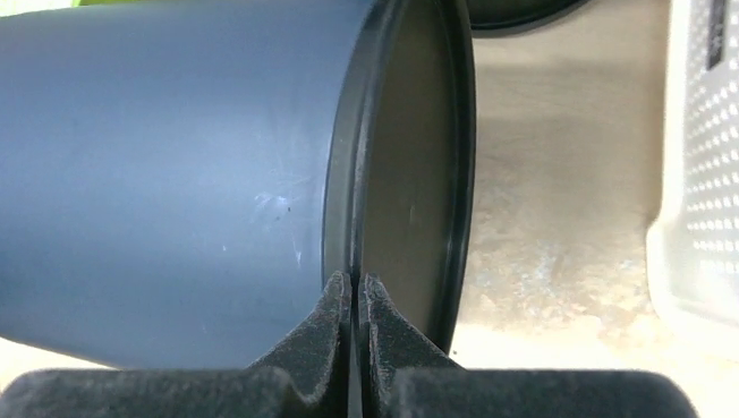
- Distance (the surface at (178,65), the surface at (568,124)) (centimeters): 27.9
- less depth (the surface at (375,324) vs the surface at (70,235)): surface at (375,324)
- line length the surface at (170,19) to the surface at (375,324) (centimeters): 14.2
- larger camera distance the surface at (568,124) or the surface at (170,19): surface at (568,124)
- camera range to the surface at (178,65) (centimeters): 16.3
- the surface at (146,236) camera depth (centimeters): 15.5
